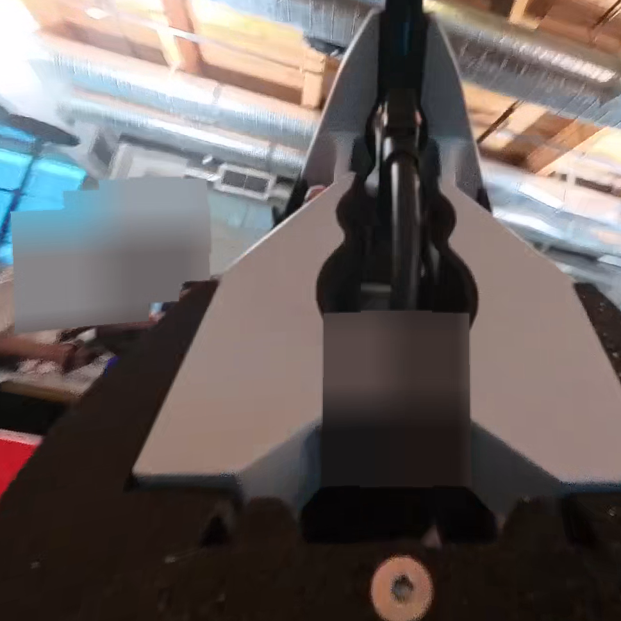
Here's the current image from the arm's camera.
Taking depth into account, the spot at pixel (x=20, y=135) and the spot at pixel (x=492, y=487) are 615.2 centimeters apart.
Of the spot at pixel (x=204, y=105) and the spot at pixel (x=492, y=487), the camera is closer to the spot at pixel (x=492, y=487).
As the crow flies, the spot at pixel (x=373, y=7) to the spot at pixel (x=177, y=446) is 284.8 centimeters.
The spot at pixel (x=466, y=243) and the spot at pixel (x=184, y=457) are 6.4 centimeters apart.
